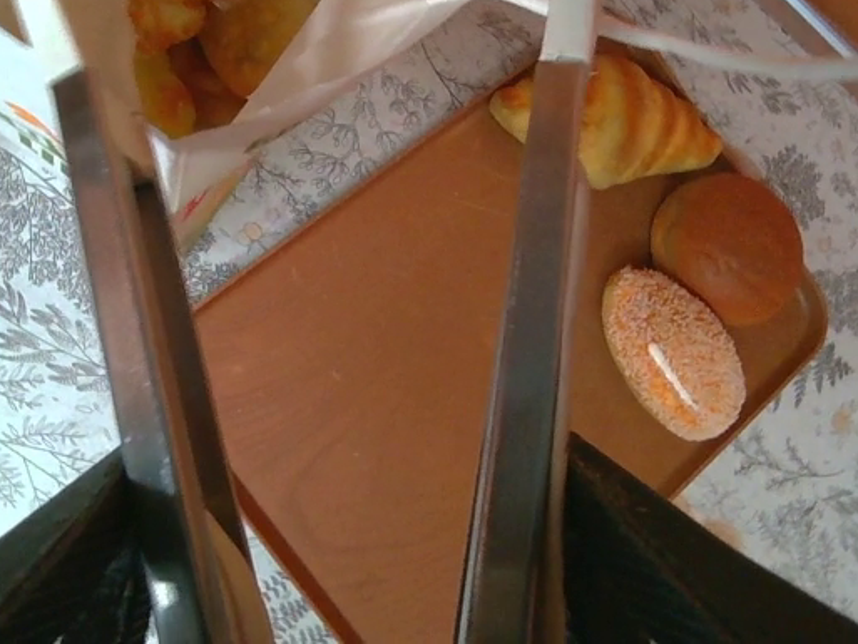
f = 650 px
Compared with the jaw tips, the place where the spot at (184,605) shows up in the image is lower.
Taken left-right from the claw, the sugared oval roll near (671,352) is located 186 mm right.
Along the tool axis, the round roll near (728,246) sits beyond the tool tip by 270 mm.
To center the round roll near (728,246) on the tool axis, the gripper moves 228 mm right and 99 mm down.
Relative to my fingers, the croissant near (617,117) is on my right.
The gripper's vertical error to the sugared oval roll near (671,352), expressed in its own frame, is 144 mm down.
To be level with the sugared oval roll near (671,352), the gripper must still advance 228 mm.
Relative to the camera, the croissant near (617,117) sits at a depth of 370 mm.
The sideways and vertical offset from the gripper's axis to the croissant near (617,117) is 158 mm right and 29 mm down.
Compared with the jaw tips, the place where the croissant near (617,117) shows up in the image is higher.
